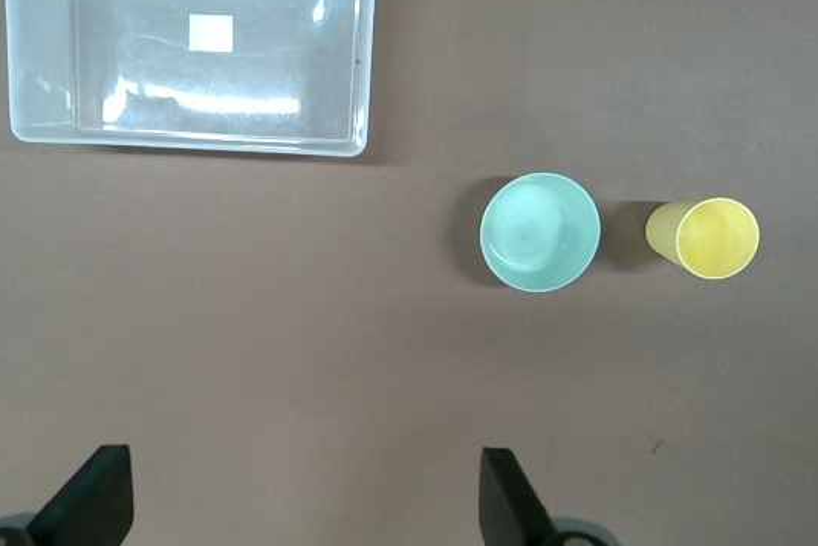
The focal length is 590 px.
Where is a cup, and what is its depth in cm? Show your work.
Location: (710, 237)
Opposite edges: (699, 201), (707, 277)
Span in the image = √((707 − 699)² + (277 − 201)²) = 76 px
Real span ≈ 7.3 cm
Depth = focal length × real span / span in the image = 590 × 7.3 / 76 = 56.7 cm
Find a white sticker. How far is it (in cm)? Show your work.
Location: (210, 31)
Opposite edges: (190, 33), (233, 34)
Span in the image = √((233 − 190)² + (34 − 33)²) = 43 px
Real span ≈ 4.4 cm
Depth = focal length × real span / span in the image = 590 × 4.4 / 43 = 60.4 cm
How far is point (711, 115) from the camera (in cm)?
60.3
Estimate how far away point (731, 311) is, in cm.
63.7
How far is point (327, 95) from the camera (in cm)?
61.0
